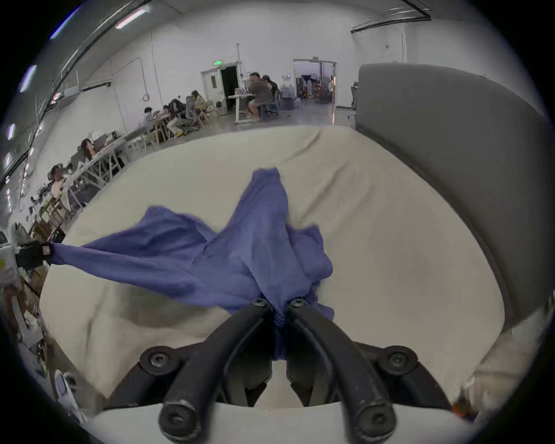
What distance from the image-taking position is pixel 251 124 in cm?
349.4

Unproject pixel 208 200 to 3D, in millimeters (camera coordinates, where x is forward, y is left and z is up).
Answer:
(458, 204, 65)

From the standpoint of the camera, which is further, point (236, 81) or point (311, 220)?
point (236, 81)

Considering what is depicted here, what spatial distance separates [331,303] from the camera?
236 millimetres

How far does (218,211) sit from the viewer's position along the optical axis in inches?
16.39

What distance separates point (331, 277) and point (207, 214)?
1.097ft

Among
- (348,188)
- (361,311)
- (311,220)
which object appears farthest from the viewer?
(348,188)

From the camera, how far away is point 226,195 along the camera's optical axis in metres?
0.466

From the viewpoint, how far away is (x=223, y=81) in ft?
14.876

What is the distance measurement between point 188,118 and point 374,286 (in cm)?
499.5

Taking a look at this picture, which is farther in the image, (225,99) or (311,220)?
(225,99)

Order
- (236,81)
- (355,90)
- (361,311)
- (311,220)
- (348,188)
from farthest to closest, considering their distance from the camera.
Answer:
(236,81) → (355,90) → (348,188) → (311,220) → (361,311)

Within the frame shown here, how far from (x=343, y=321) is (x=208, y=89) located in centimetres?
742.3

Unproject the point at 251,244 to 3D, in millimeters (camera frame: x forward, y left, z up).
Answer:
(191, 31, -26)

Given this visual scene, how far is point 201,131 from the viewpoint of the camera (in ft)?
11.812

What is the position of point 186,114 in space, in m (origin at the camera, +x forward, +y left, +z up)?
(3.299, 2.393, 2.858)

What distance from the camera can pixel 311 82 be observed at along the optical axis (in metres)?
5.045

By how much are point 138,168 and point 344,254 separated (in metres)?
1.299

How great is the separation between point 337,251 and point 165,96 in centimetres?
798.2

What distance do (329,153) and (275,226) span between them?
0.567m

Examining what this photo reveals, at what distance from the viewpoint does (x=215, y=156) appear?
2.351ft

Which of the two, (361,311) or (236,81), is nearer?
(361,311)

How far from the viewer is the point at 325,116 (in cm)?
406.9
